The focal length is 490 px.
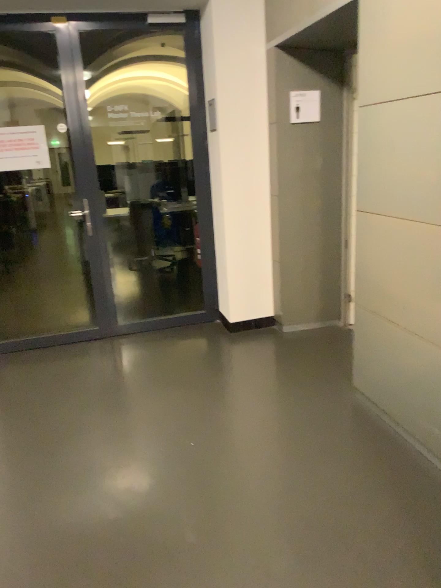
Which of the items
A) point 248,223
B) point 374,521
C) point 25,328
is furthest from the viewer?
point 25,328

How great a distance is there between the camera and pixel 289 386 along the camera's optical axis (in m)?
3.00

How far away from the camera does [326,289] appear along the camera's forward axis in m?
3.91

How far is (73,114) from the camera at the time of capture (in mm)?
3584

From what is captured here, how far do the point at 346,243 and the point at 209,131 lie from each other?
136 cm

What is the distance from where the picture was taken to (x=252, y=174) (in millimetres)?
3703

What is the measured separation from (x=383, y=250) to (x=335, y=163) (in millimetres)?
1487

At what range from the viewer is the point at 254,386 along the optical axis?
119 inches

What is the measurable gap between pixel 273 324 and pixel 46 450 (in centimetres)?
210

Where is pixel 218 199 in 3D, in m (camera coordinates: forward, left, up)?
(3.69, 0.01, 0.67)

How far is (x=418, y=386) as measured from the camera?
2186 millimetres

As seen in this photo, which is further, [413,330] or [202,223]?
[202,223]

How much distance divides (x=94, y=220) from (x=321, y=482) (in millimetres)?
2596

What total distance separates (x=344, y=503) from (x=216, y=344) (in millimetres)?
1857

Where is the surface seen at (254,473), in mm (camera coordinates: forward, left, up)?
(2211, -161, -845)

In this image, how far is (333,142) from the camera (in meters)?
3.56

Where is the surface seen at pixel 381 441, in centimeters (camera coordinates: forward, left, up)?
(240, -80, -76)

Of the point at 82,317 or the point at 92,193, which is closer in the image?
the point at 92,193

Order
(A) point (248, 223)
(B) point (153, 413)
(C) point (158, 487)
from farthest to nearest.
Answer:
(A) point (248, 223), (B) point (153, 413), (C) point (158, 487)

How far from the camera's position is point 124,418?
2.75 metres

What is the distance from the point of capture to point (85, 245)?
12.7 ft

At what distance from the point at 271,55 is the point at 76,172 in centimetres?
166
